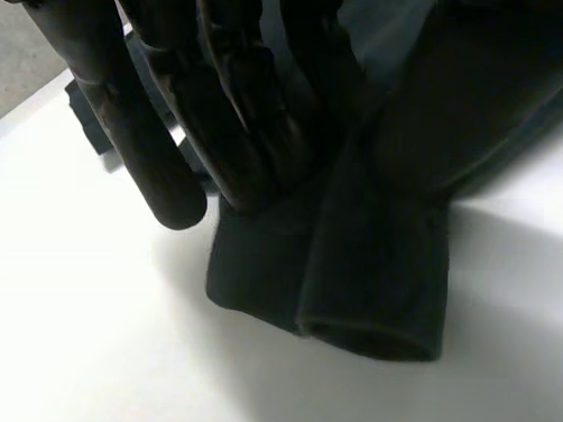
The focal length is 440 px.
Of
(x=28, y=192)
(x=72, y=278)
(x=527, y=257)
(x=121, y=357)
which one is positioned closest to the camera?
(x=527, y=257)

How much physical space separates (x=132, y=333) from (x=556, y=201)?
24.3 centimetres

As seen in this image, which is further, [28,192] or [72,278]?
[28,192]

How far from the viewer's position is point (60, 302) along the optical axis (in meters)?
0.30

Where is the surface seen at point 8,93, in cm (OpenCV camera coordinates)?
(-39.5, -17.0, 64.7)

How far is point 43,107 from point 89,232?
0.32 m

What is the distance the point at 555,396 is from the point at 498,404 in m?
0.02

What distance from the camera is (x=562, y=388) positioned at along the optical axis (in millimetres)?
168

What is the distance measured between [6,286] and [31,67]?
45.4 centimetres

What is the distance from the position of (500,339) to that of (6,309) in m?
0.31

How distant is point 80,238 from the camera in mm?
337

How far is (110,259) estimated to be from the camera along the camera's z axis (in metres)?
0.31

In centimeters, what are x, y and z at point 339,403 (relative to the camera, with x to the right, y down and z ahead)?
(2.6, 8.6, 19.4)

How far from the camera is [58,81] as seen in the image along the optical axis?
64.4cm

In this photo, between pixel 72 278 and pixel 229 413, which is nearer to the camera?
pixel 229 413

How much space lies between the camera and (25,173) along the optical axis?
0.43 metres

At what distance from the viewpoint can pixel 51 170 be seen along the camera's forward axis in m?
0.42

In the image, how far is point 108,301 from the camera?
11.20 inches

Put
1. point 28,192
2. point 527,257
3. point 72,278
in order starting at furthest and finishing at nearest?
point 28,192 → point 72,278 → point 527,257

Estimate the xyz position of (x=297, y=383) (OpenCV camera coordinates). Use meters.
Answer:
(0.008, 0.082, 0.207)

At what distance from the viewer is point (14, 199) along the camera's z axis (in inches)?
16.03

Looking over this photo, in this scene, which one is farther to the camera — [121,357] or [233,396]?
[121,357]

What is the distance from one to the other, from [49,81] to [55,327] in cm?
51.4
